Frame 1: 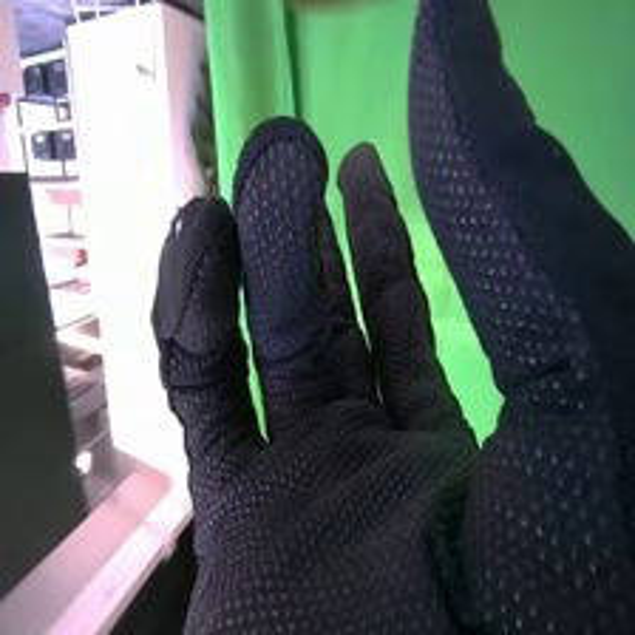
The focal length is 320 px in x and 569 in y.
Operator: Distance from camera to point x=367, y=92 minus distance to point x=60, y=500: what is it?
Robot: 22.6 cm.
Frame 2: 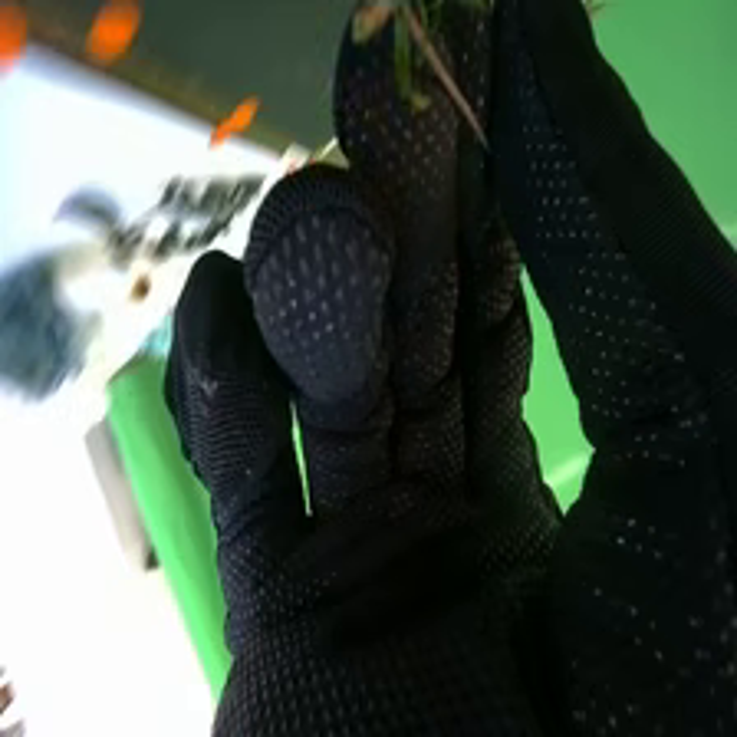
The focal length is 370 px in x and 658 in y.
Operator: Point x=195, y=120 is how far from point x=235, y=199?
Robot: 9.9 cm.
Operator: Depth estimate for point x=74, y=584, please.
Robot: 277.8 cm.
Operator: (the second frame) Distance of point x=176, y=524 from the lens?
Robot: 107.4 cm.
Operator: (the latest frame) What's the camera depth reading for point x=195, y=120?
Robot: 18.5 cm.
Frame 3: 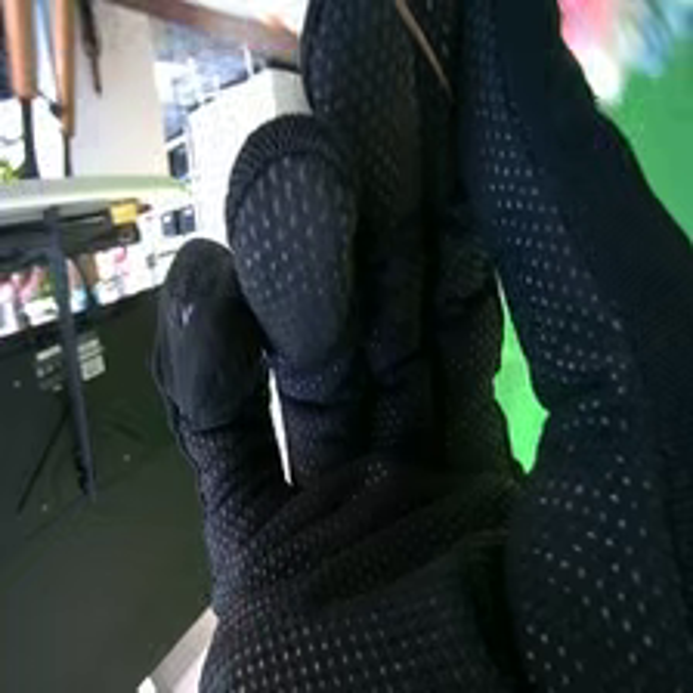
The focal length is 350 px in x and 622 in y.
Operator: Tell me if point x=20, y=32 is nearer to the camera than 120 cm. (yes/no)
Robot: Yes.
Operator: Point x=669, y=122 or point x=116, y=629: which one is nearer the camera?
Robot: Point x=116, y=629.
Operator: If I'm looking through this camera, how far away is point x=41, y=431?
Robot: 50.6 cm.
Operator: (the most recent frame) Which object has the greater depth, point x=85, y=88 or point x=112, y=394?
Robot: Point x=85, y=88.
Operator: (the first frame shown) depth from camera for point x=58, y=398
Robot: 54.4 cm.
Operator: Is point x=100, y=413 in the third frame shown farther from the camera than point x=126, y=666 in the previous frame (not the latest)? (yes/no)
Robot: No.
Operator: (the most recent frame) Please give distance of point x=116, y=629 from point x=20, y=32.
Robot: 53.9 cm.
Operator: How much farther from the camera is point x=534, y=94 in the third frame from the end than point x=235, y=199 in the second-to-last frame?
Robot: 33.7 cm.
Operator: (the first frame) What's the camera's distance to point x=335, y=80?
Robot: 79.7 cm.
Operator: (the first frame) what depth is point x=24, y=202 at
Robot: 50.6 cm.
